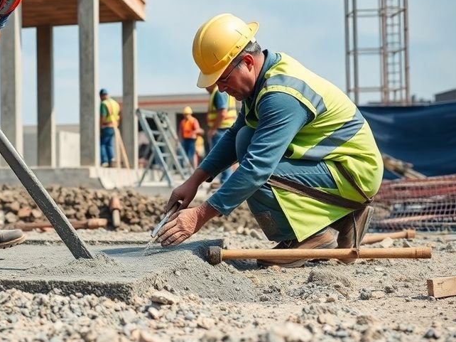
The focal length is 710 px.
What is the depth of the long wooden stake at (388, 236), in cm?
508.6
